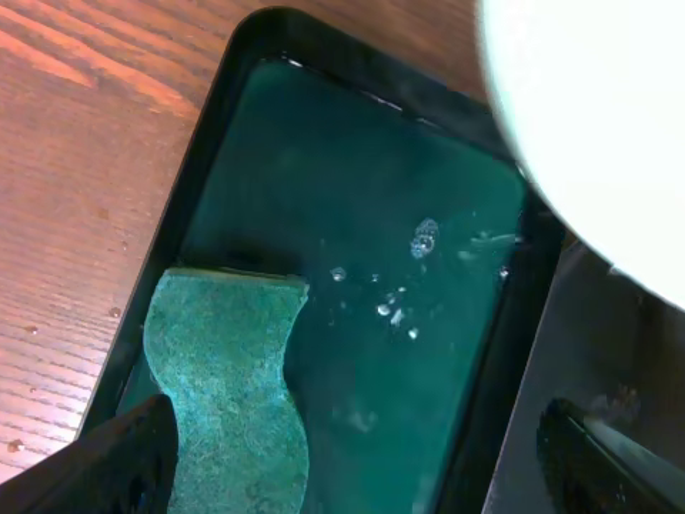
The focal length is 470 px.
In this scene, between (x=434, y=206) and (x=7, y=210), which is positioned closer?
(x=7, y=210)

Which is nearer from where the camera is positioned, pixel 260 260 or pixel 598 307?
pixel 260 260

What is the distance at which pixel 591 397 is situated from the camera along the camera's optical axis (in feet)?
0.922

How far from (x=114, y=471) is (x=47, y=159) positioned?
198 mm

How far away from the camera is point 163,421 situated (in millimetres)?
91

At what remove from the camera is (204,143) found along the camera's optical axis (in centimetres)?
22.5

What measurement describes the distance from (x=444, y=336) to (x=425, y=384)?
0.029m

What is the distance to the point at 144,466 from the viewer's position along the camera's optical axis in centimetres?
8.3

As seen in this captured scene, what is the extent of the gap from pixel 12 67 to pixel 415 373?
251 mm

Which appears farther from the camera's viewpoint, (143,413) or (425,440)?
(425,440)

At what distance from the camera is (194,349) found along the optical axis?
0.205 m

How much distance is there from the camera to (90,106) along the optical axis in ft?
0.744

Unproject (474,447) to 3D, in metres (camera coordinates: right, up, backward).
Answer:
(0.071, -0.103, -0.246)

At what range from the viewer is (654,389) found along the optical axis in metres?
0.292

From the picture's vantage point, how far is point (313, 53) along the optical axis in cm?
23.6

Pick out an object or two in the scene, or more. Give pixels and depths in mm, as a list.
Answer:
- green sponge (230, 386): 209 mm
- small rectangular dark green tray (370, 186): 255 mm

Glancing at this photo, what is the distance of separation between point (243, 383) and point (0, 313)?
117 mm

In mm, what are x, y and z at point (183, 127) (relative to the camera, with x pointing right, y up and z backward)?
(-80, 65, -236)
